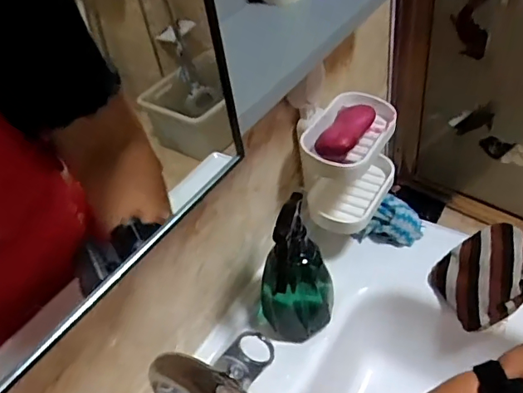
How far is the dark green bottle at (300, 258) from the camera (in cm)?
56.6
